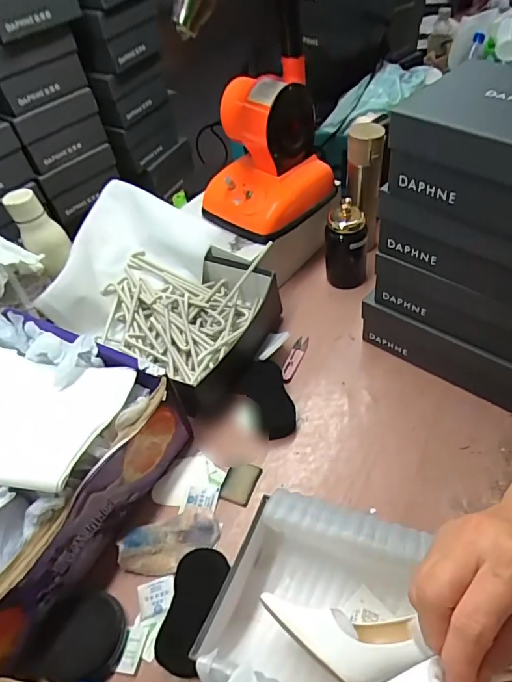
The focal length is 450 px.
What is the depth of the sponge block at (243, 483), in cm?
65.1
